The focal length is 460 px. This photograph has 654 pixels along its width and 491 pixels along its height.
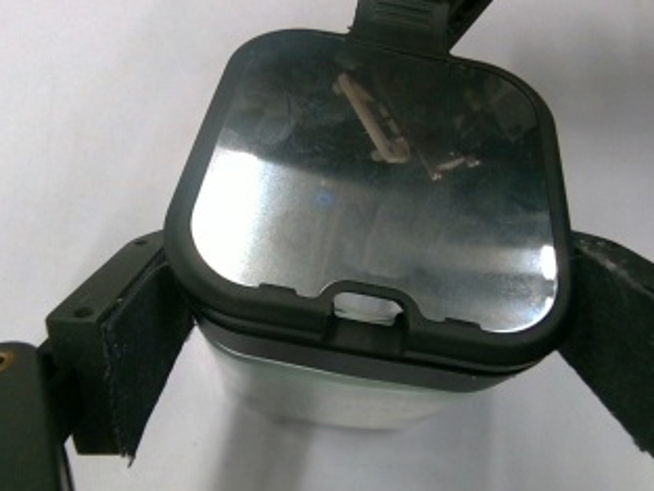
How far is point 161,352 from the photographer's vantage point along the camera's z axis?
0.278 ft

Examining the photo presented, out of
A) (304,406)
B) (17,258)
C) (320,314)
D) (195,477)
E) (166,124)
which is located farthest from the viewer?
(166,124)

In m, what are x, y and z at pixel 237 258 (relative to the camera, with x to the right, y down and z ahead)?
(-0.014, 0.002, 0.070)

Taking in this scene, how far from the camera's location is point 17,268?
0.534ft

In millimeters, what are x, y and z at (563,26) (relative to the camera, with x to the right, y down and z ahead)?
(133, -124, 257)

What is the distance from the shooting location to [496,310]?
0.238 ft

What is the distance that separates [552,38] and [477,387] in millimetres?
242

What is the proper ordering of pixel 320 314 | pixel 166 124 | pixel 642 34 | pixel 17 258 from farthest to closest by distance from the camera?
pixel 642 34 → pixel 166 124 → pixel 17 258 → pixel 320 314

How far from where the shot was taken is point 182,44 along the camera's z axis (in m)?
0.225

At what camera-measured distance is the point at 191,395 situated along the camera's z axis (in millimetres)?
148

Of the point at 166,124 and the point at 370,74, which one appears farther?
the point at 166,124

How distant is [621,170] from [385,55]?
174 mm

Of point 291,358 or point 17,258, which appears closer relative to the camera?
point 291,358

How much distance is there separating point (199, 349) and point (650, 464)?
0.157 metres

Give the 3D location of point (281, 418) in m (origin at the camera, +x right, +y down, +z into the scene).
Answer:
(-0.015, 0.056, 0.147)

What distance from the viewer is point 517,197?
0.080 m

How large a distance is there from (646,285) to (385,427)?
92 mm

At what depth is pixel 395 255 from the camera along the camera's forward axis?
0.073 meters

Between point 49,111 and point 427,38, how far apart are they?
0.583ft

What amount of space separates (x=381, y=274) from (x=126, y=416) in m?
0.047

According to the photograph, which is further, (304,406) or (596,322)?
(304,406)

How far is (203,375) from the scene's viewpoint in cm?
15.1

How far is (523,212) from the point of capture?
0.257ft
